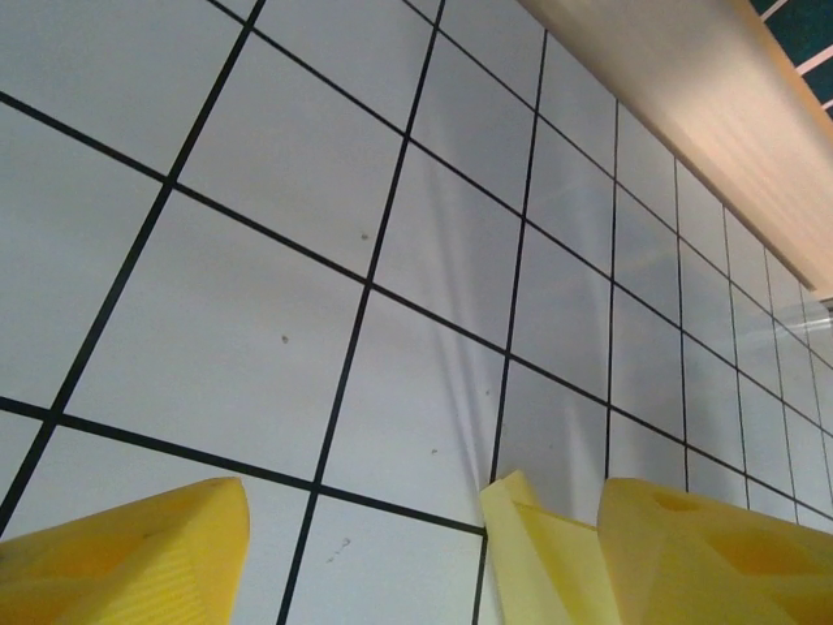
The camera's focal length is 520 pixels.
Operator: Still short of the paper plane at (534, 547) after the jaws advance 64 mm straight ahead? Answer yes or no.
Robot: Yes
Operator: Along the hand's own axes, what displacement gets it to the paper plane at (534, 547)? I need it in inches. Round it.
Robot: Right: 2 in, down: 6 in, forward: 4 in
